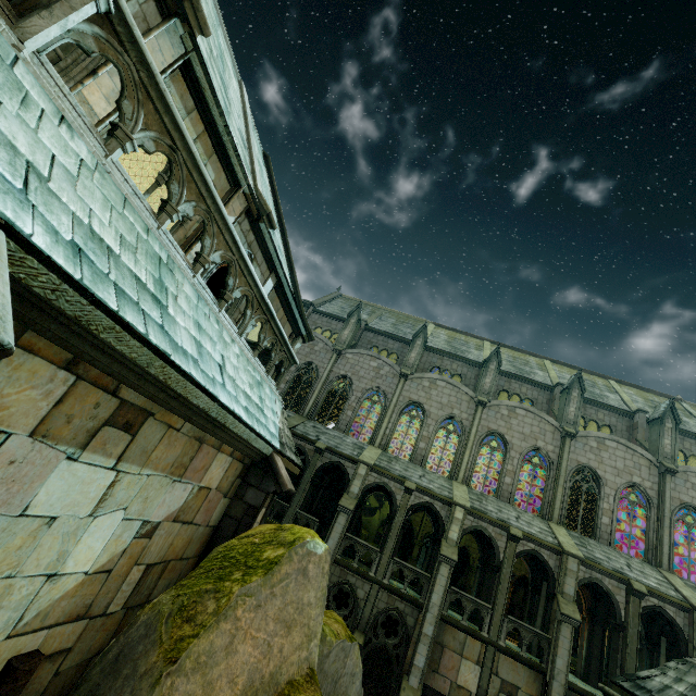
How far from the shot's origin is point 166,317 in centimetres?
416

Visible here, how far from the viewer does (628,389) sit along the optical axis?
3297 cm

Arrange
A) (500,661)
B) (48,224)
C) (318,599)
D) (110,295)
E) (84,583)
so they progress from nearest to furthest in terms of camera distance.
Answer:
(48,224)
(110,295)
(84,583)
(318,599)
(500,661)

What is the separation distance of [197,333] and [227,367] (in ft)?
3.75

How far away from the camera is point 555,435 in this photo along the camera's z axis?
24.7 m

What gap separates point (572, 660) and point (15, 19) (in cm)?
4491

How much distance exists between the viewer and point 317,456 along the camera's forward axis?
73.2 feet

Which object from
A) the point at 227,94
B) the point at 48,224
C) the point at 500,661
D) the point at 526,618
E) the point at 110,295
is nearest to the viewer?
the point at 48,224

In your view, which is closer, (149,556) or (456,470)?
(149,556)

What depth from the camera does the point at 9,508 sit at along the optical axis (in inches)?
123

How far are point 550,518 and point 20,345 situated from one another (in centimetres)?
2691

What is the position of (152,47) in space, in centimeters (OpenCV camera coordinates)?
(-333, -513, 594)

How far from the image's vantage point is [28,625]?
3.72m

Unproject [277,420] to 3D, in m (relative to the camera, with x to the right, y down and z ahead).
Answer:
(-1.80, 1.85, 8.91)

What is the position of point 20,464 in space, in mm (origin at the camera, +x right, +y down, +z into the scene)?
(-2909, 1037, 3088)

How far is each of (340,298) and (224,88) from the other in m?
32.3

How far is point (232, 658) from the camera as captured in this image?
3.97 metres

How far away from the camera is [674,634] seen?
57.0 ft

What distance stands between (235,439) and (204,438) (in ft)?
2.20

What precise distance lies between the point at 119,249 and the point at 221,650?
14.8ft

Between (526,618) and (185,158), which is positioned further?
(526,618)

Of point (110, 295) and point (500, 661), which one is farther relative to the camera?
point (500, 661)

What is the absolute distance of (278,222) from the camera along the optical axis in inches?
621
